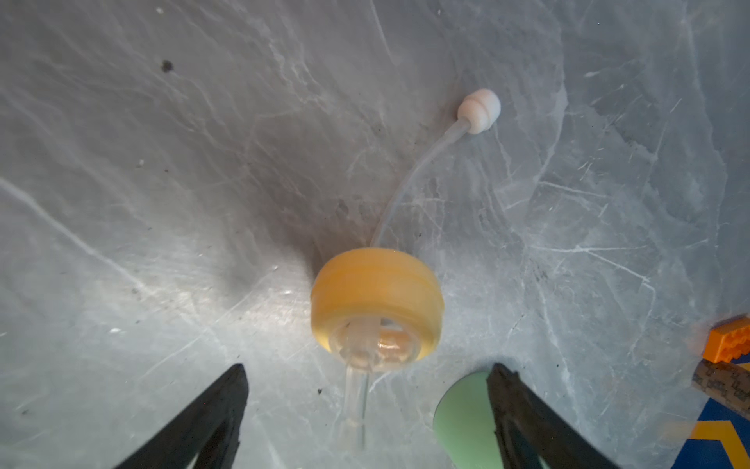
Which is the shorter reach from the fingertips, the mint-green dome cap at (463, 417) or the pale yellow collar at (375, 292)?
The pale yellow collar
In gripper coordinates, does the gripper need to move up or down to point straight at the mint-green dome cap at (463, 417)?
Down
